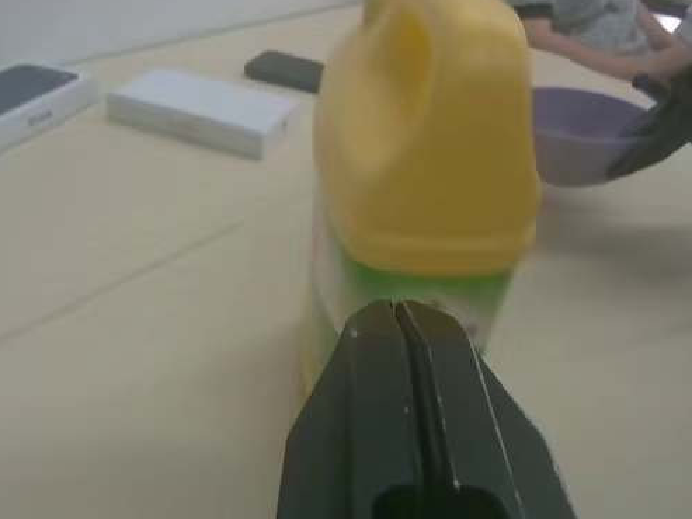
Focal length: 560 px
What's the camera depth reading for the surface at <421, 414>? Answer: 6.4 centimetres.
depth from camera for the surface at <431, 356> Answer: 7.0 centimetres.
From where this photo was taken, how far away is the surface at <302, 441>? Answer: 6.5 centimetres.
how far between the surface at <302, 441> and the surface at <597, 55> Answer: 108.6 centimetres.
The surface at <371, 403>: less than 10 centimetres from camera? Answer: Yes.
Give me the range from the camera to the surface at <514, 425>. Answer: 6.3 centimetres.
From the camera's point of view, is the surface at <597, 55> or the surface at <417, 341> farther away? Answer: The surface at <597, 55>.
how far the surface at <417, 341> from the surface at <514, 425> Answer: 1.7 centimetres.
